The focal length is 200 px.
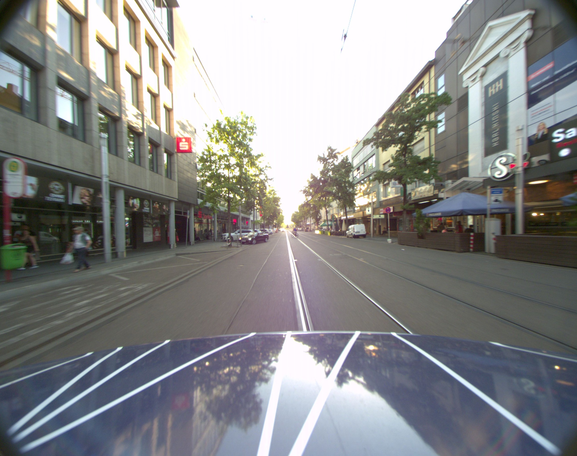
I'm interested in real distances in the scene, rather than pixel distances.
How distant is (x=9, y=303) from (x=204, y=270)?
16.6ft

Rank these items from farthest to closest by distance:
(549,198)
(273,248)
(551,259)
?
(273,248) > (549,198) > (551,259)

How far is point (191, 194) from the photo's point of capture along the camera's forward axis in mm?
18511

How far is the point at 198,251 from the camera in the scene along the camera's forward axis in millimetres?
15374

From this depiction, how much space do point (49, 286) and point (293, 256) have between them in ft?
30.2

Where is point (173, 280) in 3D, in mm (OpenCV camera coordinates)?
(-4137, 1776, 7191)

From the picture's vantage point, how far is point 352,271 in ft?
24.9

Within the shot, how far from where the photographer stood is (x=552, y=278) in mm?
5875

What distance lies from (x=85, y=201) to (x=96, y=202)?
0.53 meters

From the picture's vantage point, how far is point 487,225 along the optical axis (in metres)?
9.66

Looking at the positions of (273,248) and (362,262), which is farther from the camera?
(273,248)

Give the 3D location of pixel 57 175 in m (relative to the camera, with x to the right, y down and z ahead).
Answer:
(-9.14, -2.15, 7.99)

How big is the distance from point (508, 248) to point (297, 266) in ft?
27.9

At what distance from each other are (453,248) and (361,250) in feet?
16.1

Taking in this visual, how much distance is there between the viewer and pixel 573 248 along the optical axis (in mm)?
6330

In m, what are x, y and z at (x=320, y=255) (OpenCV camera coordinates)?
(1.83, 1.47, 11.84)

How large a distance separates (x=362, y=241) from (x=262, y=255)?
1278 cm

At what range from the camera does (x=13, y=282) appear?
21.3ft

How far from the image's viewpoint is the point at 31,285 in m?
5.98

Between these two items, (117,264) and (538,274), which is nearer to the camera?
(538,274)

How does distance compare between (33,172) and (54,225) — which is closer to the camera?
(33,172)

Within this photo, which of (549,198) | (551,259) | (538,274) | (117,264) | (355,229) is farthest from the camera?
(355,229)

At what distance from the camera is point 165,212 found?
15.1 metres
